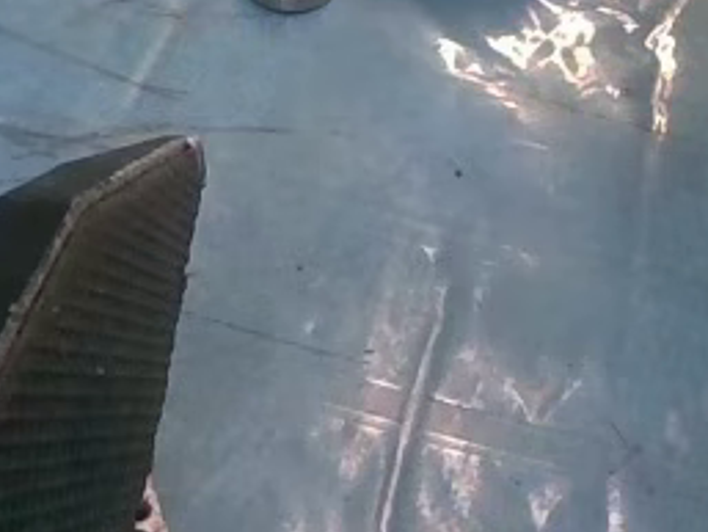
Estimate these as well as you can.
- measured depth of the spot at column 417, row 4: 243 millimetres.
- distance from camera to the spot at column 265, row 122: 216 millimetres.
- range delta the spot at column 26, row 9 minus the spot at column 279, row 348: 48 millimetres.
- far object the spot at column 549, row 401 vs the spot at column 210, row 122: The spot at column 210, row 122.
- measured distance the spot at column 26, row 9 to the spot at column 549, row 401: 137 millimetres.
